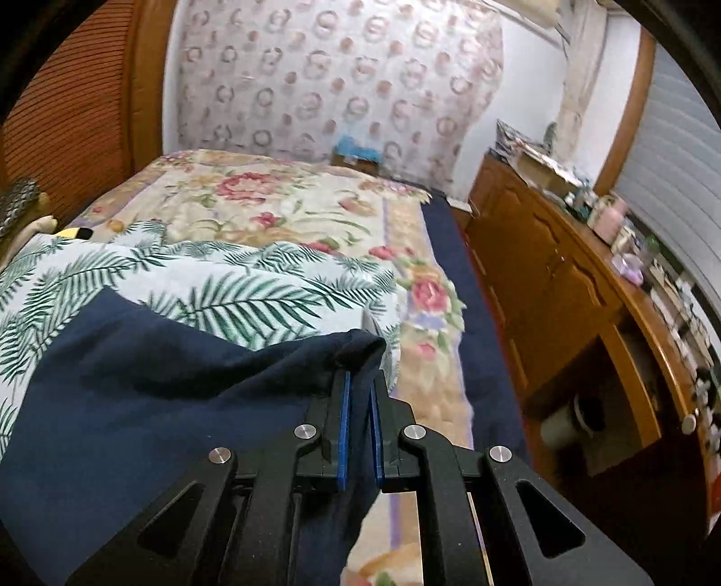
Between the spot at (152, 187) and the spot at (325, 67), what's the distance, in metres? Tell me briefly.
Answer: Estimated: 1.3 meters.
Depth-wise, how much farther is the spot at (497, 104) than the spot at (527, 320), in metres? Tell me briefly.
Answer: by 0.2 meters
how far is it the spot at (416, 179) to the spot at (497, 104)
Measure in metres. Tell me briefly.
Answer: About 0.8 meters apart.
Distance of the spot at (527, 320) relative to the spot at (404, 301), in metres? Tell me briefly.
Answer: My estimate is 0.8 meters.
What's the depth of the spot at (452, 79) in this frame, in metres? Tell me briefly.
Answer: Maybe 1.2 meters.
Order the spot at (325, 67) and the spot at (404, 301) by distance to the camera: which is closest? Tell me briefly.
Answer: Looks like the spot at (404, 301).
depth check: the spot at (416, 179) beyond the spot at (152, 187)?
Answer: Yes.
